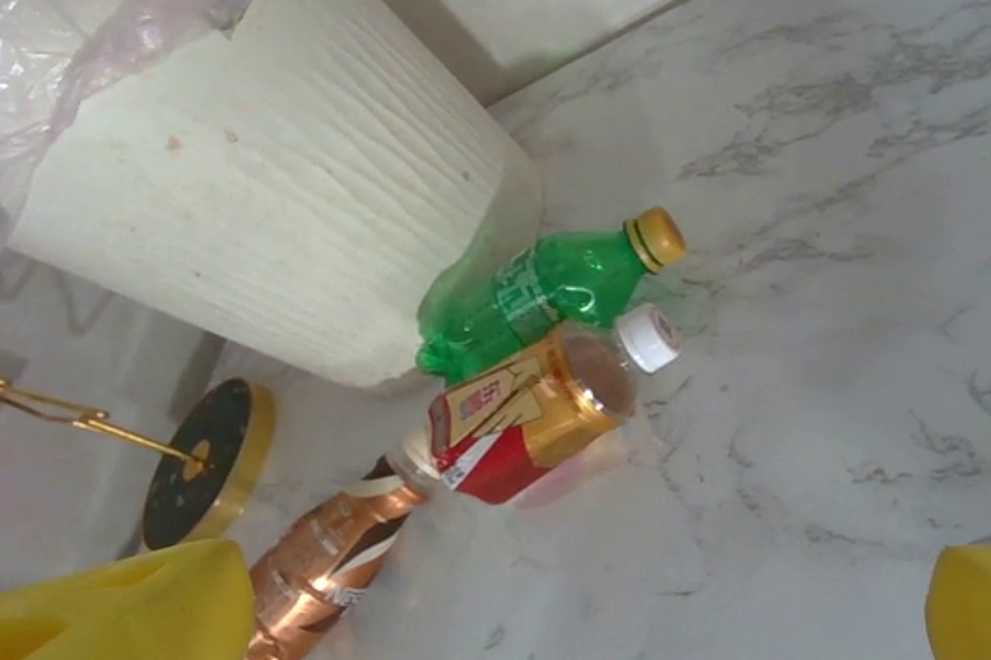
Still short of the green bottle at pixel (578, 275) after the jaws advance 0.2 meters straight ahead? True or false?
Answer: True.
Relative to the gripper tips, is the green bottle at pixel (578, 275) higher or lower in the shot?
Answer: Higher.
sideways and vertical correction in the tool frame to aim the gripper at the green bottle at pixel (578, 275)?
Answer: Left by 0.007 meters, down by 0.074 meters.
